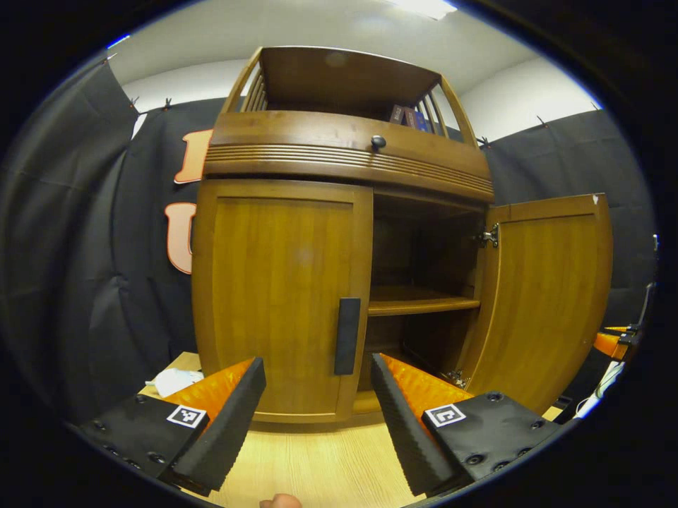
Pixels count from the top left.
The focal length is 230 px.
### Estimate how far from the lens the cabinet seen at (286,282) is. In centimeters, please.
30.8 centimeters.

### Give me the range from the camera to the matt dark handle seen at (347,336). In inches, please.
12.0 inches.

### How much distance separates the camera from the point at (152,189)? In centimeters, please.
66.9 centimeters.

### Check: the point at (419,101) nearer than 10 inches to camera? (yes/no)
No.

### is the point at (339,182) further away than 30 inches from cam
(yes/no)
No.

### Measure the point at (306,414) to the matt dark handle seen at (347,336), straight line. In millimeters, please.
216 millimeters.

